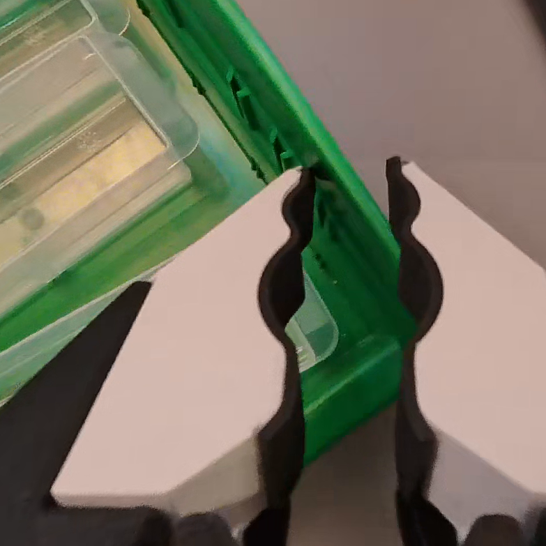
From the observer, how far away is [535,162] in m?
0.22

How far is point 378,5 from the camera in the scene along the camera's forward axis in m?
0.24

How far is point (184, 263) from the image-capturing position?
10.1 cm

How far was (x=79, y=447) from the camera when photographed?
7.4 cm

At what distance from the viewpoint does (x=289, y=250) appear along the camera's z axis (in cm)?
10.2

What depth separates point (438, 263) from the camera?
95 mm

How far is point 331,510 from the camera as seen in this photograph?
22.2cm
